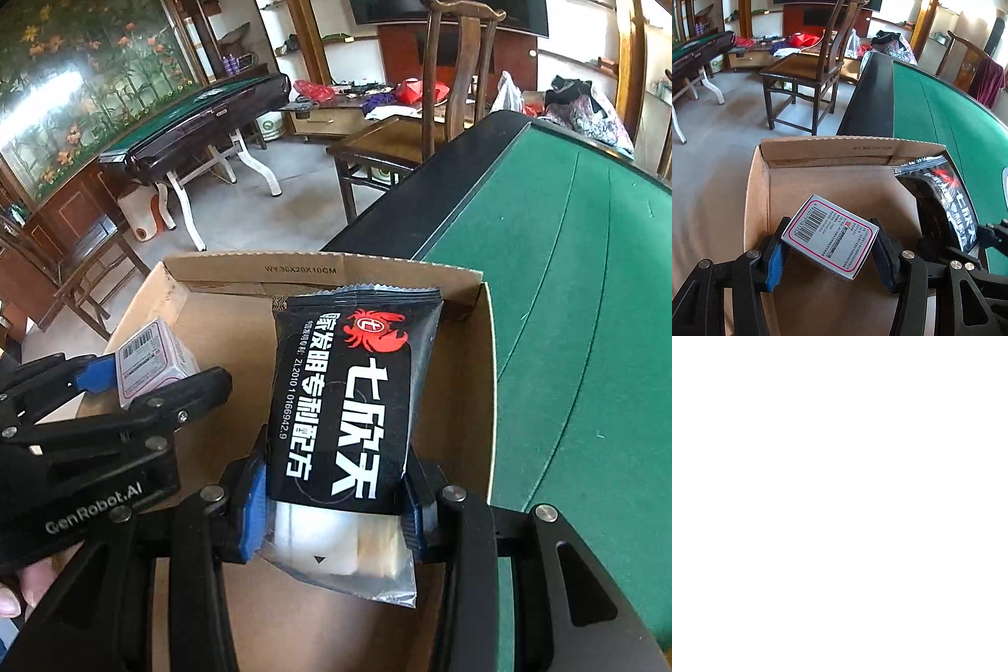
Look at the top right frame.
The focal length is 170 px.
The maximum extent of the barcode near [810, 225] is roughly 2.0 cm.
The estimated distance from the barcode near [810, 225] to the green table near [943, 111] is 38.0 cm.
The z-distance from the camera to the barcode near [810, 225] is 9.1 cm.
